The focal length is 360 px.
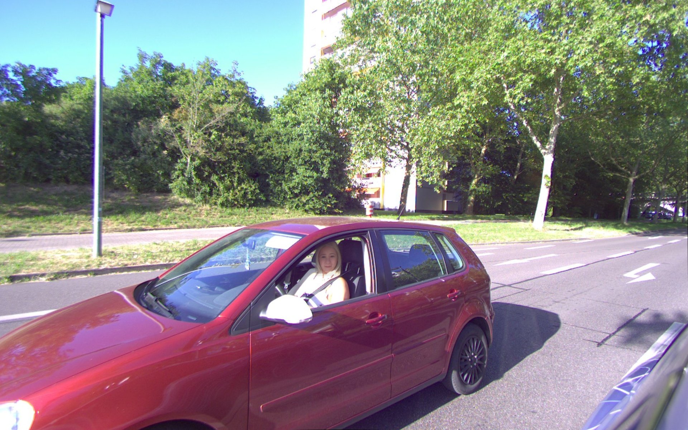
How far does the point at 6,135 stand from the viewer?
633 inches

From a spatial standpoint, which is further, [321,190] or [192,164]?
[321,190]

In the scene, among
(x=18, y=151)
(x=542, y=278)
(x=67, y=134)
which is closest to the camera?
(x=542, y=278)

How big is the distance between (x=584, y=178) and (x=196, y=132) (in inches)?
1983

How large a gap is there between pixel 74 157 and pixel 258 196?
927 cm

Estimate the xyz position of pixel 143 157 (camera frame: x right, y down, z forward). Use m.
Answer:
(-10.57, -2.75, 19.18)

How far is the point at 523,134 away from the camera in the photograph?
3401 cm

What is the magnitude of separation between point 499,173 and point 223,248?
42.8 meters

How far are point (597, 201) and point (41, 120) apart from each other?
58.7 m

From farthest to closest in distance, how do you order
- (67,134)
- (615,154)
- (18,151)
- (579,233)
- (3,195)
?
(615,154) → (579,233) → (67,134) → (18,151) → (3,195)

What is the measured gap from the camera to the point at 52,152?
17535mm

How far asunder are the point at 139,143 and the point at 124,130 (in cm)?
247

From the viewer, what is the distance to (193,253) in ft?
9.78

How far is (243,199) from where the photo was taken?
2024cm

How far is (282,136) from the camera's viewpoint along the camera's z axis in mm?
23401

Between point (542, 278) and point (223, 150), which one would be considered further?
point (223, 150)

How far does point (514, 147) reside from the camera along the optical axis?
40.2m

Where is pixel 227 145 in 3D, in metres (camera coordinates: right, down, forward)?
(-6.30, -3.53, 19.94)

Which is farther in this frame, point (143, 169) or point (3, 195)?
point (143, 169)

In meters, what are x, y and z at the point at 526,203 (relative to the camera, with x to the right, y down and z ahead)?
(20.85, -0.82, 39.53)

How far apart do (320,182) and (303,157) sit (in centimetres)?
184

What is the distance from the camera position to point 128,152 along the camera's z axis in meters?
19.1

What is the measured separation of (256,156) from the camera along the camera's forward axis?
21920 mm
